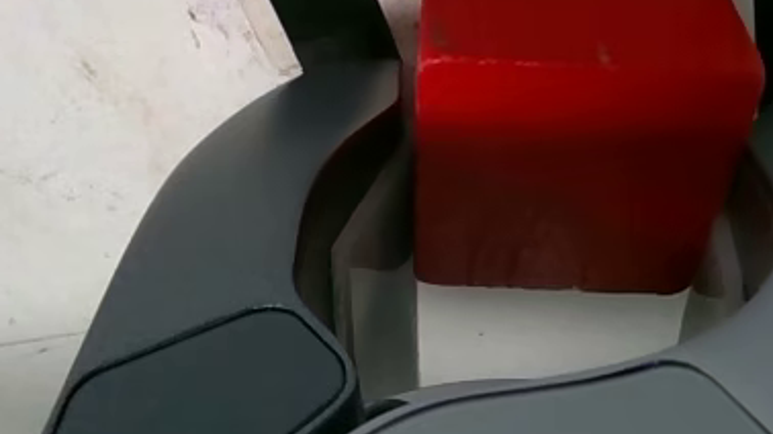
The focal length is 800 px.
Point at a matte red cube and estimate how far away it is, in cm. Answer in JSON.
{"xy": [589, 76], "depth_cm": 8.9}
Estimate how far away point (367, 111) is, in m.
0.100
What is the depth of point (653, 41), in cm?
9.2
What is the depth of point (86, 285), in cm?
19.2
